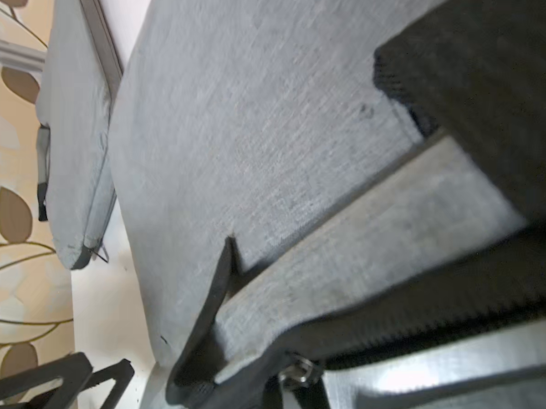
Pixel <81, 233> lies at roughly 42 centimeters from the camera.
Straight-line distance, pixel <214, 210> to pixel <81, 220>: 32 centimeters.
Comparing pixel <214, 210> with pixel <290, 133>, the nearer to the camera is pixel <290, 133>.
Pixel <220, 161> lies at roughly 17 centimeters from the camera.
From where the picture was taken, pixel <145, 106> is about 25 centimeters away.
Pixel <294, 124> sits 13 centimeters from the camera.
